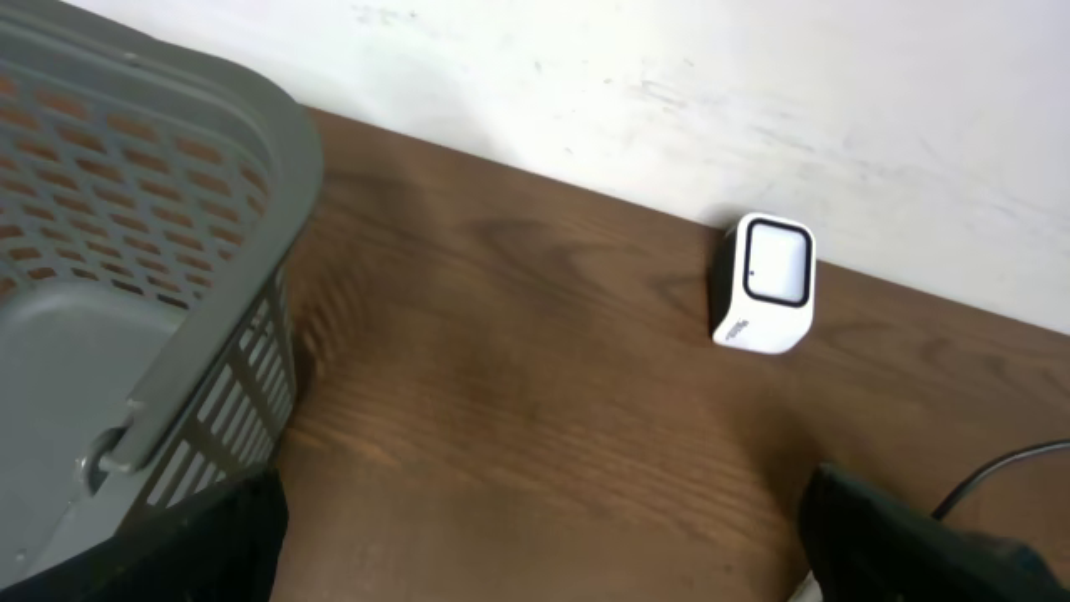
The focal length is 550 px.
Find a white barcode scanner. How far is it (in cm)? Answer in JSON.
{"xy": [766, 253], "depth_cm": 53.8}
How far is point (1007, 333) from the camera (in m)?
0.667
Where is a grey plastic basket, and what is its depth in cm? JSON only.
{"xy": [161, 161], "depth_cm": 33.4}
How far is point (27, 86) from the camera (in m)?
0.283
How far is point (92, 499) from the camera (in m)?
0.197
